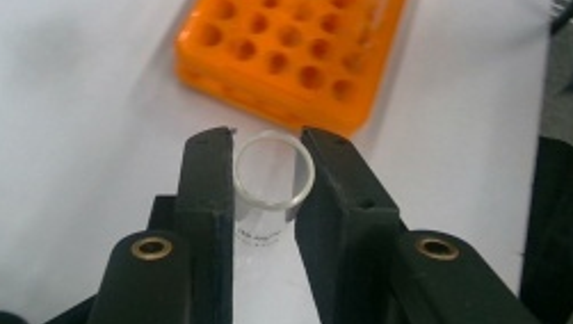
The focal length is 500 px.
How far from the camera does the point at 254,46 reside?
0.980ft

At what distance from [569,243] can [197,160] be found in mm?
461

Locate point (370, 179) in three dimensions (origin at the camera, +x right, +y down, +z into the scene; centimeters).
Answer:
(1.4, 0.3, 8.9)

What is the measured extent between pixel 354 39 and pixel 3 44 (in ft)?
0.78

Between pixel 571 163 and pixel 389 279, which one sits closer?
pixel 389 279

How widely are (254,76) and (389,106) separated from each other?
11.7cm

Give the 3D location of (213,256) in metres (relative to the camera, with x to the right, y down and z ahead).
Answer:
(-0.012, 0.015, 0.077)

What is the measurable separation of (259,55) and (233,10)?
3.8cm

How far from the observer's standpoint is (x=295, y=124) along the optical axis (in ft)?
1.04

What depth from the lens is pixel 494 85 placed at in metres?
0.39

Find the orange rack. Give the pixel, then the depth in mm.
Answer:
(272, 23), 308 mm

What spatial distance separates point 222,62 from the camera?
28.8 centimetres

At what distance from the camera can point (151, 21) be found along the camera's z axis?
1.137 ft

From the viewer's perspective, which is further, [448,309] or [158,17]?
[158,17]

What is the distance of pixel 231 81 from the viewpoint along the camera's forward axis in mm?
294

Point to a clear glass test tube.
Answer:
(272, 183)

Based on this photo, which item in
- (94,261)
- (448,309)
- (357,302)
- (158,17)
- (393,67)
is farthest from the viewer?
(393,67)

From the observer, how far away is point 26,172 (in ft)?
0.94

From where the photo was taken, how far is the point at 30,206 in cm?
27.9
